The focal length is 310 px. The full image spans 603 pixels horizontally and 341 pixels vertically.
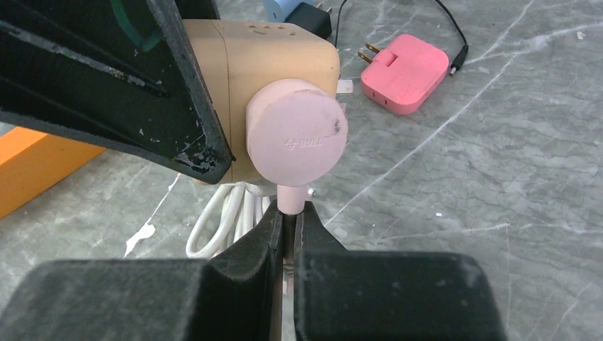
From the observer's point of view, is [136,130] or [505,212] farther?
[505,212]

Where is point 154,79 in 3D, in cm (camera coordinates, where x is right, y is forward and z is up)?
(-4.4, 8.9, 2.6)

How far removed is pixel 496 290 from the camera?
0.204m

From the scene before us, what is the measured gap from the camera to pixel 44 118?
8.2cm

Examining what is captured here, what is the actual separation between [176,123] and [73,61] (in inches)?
1.18

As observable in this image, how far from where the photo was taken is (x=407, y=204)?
234mm

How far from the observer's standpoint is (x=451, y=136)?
248mm

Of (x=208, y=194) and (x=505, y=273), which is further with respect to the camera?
(x=208, y=194)

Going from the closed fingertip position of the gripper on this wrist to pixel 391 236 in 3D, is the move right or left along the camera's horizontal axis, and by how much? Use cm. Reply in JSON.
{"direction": "right", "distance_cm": 6.8}

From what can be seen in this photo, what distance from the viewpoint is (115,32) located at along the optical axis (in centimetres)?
8.1

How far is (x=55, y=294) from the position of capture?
3.1cm

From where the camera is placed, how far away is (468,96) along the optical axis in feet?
0.846

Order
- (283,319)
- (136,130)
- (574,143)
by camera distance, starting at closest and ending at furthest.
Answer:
(283,319), (136,130), (574,143)

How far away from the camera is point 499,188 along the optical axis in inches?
8.94

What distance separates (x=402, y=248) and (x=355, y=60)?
176mm

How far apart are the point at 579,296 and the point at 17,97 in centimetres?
29.2

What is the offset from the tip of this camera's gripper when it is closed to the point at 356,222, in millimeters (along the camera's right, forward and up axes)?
(44, 87, -22)

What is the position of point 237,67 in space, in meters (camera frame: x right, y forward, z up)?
(-0.023, 0.102, 0.034)

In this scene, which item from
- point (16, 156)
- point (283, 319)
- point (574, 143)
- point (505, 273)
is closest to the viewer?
point (283, 319)

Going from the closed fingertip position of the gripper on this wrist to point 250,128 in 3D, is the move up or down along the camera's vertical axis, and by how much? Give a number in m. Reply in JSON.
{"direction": "up", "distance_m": 0.031}

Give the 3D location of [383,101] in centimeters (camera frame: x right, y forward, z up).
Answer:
(6.5, 26.1, 5.7)

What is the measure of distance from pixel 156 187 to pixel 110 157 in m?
0.067

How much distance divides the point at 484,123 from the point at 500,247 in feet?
0.321

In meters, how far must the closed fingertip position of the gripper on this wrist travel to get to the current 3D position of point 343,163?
0.115

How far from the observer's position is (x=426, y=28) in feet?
0.955

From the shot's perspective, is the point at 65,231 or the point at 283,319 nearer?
the point at 283,319

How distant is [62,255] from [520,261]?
36.8cm
